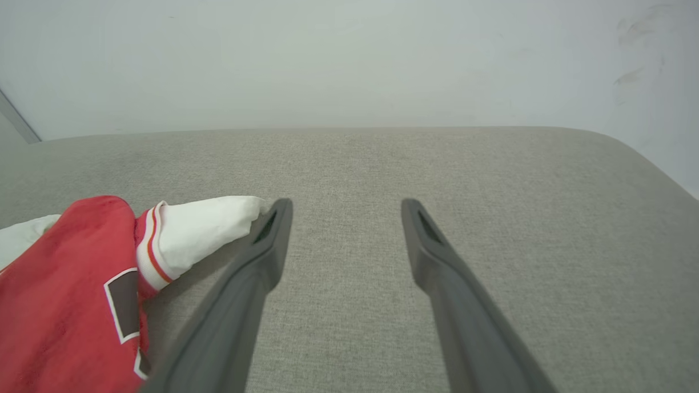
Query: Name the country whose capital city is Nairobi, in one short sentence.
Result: Nairobi is the capital of Kenya.
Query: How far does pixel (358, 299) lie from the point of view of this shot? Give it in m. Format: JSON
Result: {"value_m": 0.208}
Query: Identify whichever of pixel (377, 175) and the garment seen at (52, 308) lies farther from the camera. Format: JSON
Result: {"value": "pixel (377, 175)"}
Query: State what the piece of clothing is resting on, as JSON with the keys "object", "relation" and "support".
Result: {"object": "red and white garment", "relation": "on", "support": "grey surface"}
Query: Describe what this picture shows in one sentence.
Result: A red and white garment lies at the left of a grey surface in front of a pale wall, with two dark gripper fingers reaching in from the bottom.
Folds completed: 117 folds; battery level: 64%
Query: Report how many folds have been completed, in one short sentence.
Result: 117 folds have been completed.
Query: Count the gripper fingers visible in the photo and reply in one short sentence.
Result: There are two gripper fingers visible.
